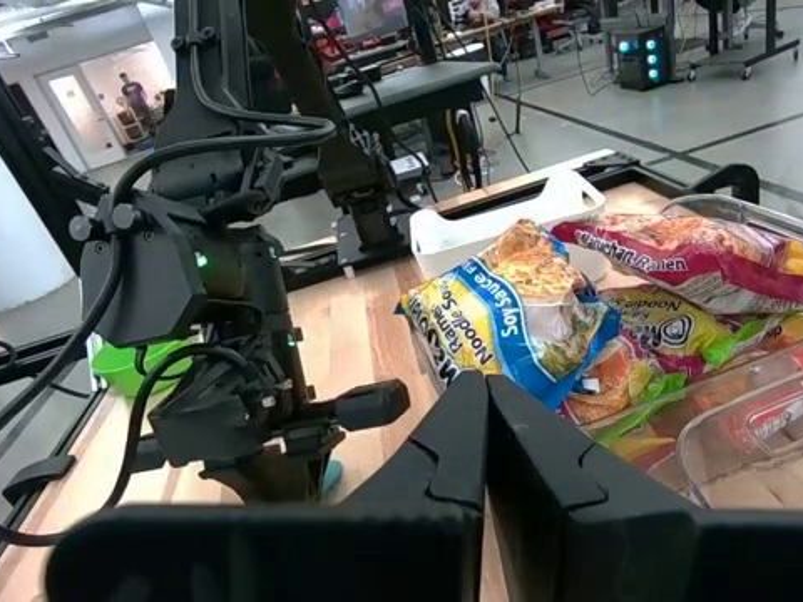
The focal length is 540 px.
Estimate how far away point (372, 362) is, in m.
0.54
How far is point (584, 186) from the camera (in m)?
0.57
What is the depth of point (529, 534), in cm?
7.1
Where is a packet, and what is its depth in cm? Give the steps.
Location: (741, 270)
Opposite edges: (694, 302), (710, 220)
Apparent size = √((710 - 694)² + (302 - 220)²) = 84 px
Physical size ≈ 4.4 cm
Depth = focal length · physical size / apparent size = 540 · 4.4 / 84 = 28.3 cm
